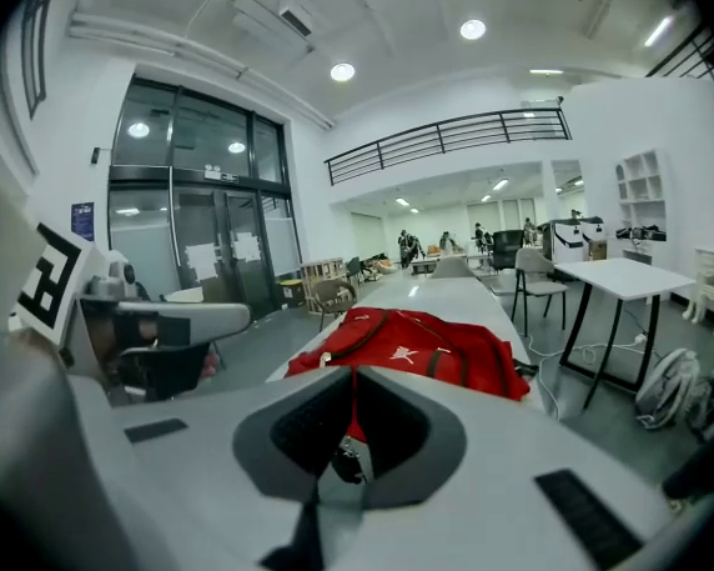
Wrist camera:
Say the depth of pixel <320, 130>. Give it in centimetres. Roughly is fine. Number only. 445
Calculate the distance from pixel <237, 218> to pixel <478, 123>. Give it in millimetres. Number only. 5438
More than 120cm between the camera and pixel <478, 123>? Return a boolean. true
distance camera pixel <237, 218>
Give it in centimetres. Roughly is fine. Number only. 297
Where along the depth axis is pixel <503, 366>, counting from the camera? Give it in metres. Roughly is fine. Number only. 0.31
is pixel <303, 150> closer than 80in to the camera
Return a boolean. false
